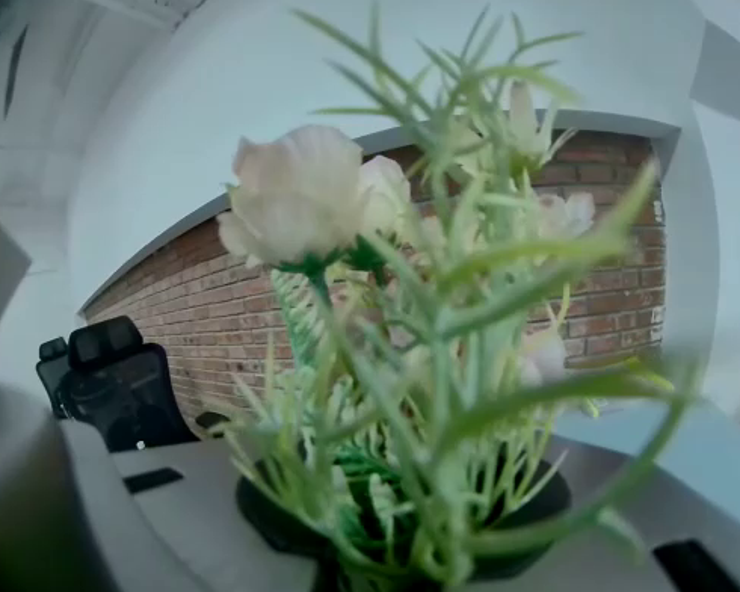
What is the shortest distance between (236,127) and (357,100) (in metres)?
0.382

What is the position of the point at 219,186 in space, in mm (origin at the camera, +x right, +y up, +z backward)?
(-450, 317, -594)

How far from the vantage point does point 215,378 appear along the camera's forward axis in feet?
3.206

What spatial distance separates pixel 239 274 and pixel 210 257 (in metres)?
0.184

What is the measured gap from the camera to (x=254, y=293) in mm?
788

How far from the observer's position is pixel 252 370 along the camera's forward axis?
863 mm

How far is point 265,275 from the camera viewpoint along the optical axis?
757 millimetres

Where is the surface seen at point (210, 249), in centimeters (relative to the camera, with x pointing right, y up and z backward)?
(-63.9, 18.2, -83.7)

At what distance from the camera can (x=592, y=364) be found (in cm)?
44.9

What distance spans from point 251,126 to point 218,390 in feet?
3.599

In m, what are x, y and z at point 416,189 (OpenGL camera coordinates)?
(0.113, 0.277, -0.551)

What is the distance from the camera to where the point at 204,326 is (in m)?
0.933

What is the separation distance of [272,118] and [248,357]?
809mm

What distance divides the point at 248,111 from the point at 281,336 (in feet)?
2.310

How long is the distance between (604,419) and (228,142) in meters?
1.192

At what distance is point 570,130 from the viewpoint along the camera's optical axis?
342 millimetres

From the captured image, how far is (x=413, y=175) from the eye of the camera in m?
0.546

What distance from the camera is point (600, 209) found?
0.389 metres
